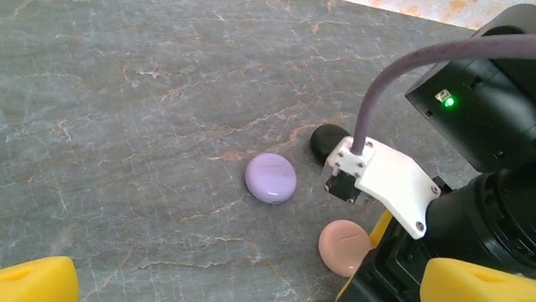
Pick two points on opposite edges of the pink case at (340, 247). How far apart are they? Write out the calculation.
Actual span ≈ 4.7 cm
Edge pixels: (327, 266), (357, 225)
Apparent span = √((357 - 327)² + (266 - 225)²) = 51 px
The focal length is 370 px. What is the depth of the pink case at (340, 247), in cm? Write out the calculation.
Distance from the camera = focal length · actual span / apparent span = 370 · 4.7 / 51 = 34.1 cm
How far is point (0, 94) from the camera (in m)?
0.335
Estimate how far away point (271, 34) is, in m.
0.488
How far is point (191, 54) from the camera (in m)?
0.427
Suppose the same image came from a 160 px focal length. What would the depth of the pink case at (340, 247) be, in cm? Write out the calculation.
Distance from the camera = focal length · actual span / apparent span = 160 · 4.7 / 51 = 14.7 cm
